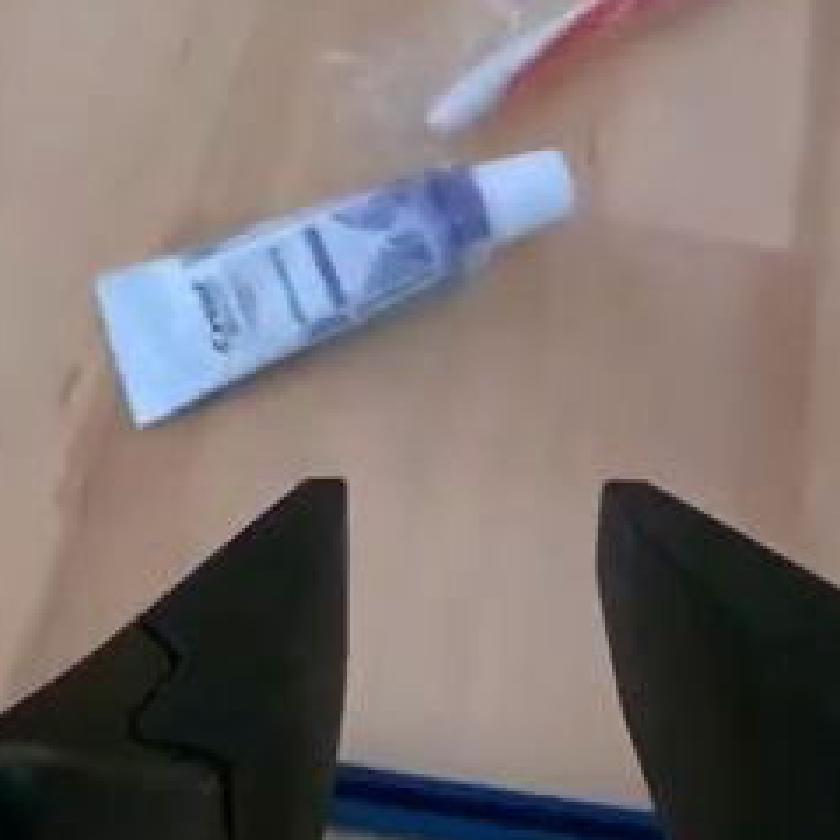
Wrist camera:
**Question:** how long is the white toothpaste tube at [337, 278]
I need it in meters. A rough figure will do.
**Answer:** 0.10 m

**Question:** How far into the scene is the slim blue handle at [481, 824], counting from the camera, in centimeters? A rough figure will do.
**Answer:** 19 cm

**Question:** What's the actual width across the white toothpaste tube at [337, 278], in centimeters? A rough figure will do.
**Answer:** 3 cm

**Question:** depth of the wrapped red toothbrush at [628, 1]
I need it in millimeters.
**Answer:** 271 mm

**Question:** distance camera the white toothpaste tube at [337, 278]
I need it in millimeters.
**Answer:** 227 mm

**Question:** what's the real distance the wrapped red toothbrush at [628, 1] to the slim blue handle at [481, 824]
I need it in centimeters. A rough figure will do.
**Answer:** 19 cm

